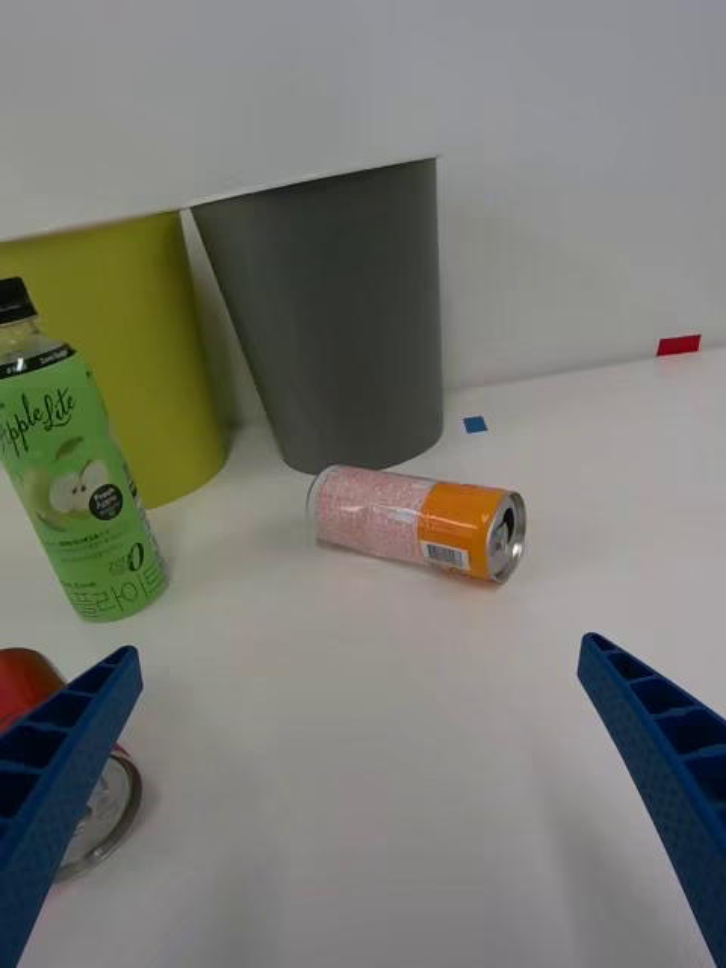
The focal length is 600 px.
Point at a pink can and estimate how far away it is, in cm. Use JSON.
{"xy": [416, 522], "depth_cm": 34.8}
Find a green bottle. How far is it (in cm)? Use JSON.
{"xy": [77, 477], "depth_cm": 33.5}
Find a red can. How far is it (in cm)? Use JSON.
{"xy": [24, 684], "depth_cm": 26.8}
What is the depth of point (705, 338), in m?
0.633
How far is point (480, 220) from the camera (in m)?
0.563
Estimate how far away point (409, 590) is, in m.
0.355
